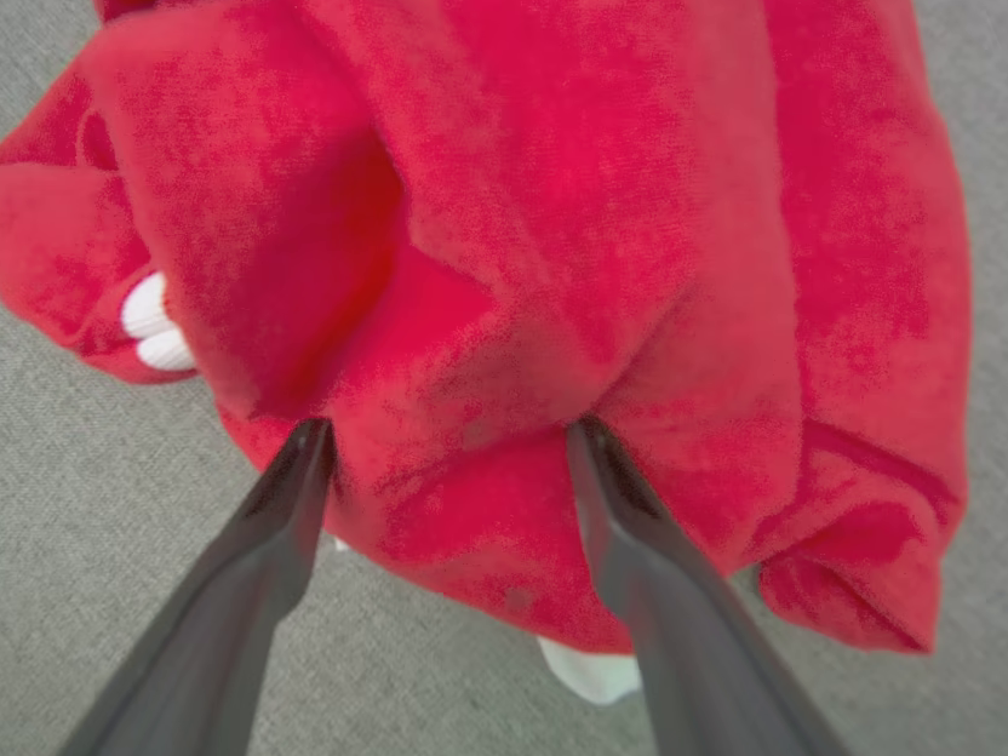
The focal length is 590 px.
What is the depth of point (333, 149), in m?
0.07
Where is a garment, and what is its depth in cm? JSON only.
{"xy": [473, 206], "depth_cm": 7.5}
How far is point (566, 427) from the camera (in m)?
0.10
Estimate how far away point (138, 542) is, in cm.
15.0
